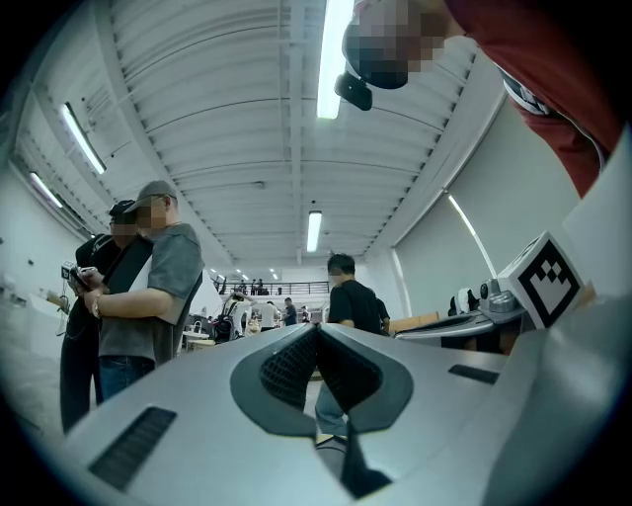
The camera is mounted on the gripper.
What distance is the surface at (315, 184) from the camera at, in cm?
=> 213.5 centimetres.
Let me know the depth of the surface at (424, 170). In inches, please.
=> 72.2 inches.
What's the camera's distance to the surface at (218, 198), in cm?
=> 223.3 centimetres.
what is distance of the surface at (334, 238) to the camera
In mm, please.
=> 3399 millimetres.
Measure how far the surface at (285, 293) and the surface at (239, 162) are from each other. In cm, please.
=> 327.6 centimetres.
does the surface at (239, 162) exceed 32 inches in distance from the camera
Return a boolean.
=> True
